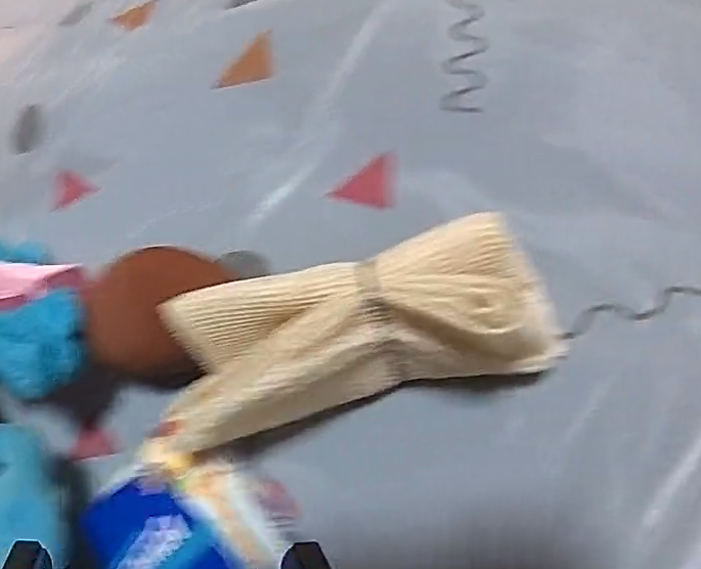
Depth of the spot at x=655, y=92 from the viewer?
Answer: 18.3cm.
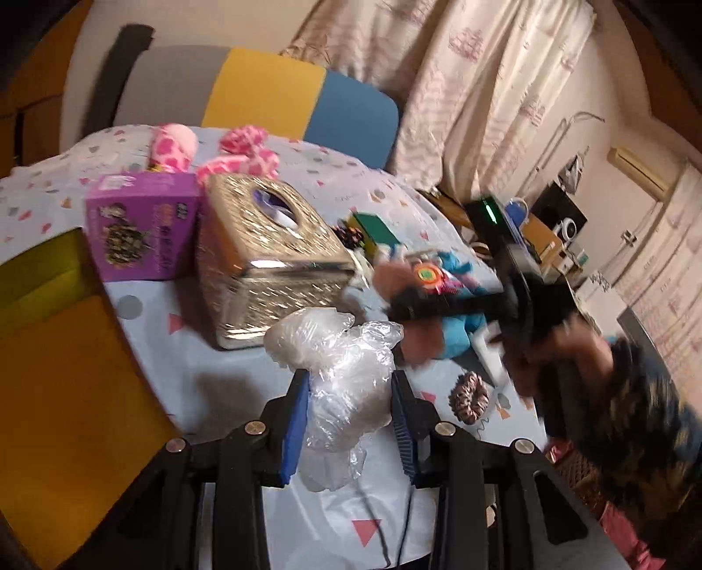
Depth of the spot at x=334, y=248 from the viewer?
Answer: 23.7cm.
